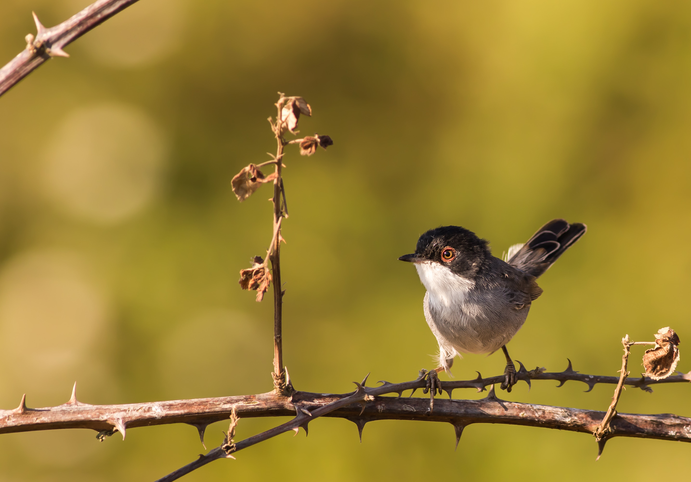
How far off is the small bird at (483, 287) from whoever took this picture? Maybe 25.9 cm.
